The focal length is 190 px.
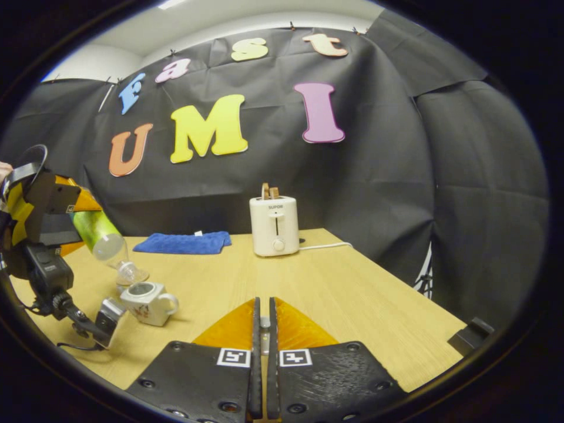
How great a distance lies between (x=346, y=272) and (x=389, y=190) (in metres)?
0.492

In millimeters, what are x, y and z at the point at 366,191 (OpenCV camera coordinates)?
(334, -97, 714)

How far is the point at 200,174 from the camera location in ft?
2.499

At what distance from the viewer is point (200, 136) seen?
74.5cm

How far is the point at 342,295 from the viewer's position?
287 millimetres

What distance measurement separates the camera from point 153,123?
0.749 metres

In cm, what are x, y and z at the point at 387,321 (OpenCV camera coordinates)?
(15.1, 16.4, 19.4)

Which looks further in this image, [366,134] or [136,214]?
[136,214]

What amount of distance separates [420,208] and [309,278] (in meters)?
0.636

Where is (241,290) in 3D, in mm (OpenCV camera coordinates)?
(-75, 167, 328)

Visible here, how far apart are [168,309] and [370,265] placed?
1.375ft

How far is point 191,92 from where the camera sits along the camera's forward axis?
28.65 inches

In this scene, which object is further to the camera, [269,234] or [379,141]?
[379,141]

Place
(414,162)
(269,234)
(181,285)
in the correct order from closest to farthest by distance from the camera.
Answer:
(181,285) < (269,234) < (414,162)

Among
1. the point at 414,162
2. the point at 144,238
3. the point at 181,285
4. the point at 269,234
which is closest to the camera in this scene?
the point at 181,285

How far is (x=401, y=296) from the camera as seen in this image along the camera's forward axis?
25.0 cm

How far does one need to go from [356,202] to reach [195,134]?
76.5 cm

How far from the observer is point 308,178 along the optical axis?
0.741m

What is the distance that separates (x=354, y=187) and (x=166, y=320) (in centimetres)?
75.0

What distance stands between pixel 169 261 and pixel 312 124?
29.04 inches

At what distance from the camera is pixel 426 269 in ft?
2.315

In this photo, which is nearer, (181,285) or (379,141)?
(181,285)

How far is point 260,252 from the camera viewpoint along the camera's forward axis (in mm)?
509
